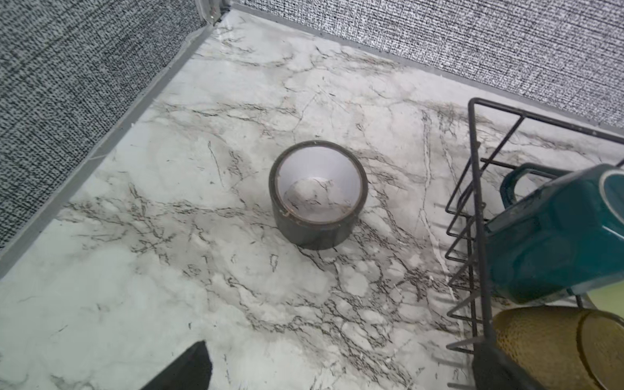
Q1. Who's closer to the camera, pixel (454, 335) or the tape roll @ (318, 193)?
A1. Pixel (454, 335).

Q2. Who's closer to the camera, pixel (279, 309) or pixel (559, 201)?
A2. Pixel (559, 201).

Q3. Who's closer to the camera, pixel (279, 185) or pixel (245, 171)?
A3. Pixel (279, 185).

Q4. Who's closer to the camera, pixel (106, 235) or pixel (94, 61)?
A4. Pixel (106, 235).

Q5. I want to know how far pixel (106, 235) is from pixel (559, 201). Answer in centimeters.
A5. 37.5cm.

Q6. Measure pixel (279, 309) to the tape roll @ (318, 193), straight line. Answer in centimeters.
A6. 12.1cm.

